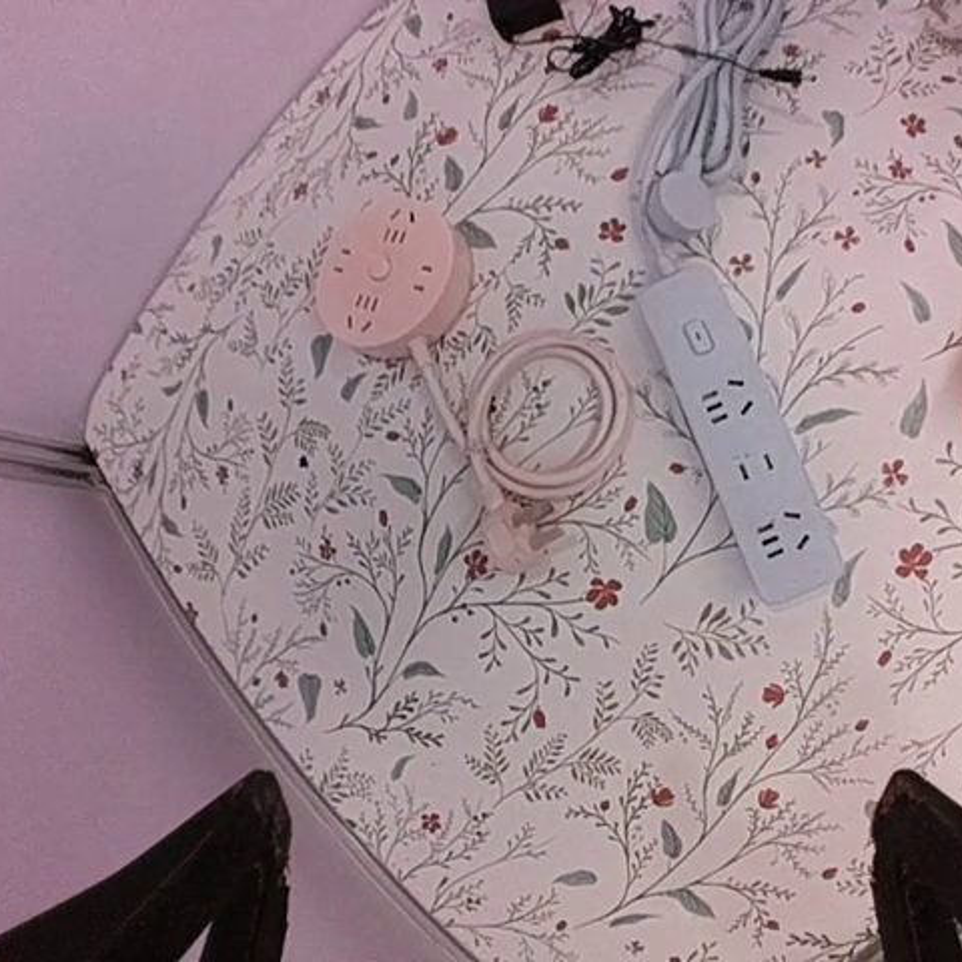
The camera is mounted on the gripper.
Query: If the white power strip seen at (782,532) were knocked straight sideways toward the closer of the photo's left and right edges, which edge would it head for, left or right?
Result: right
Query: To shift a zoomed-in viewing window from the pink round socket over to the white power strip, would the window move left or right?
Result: right
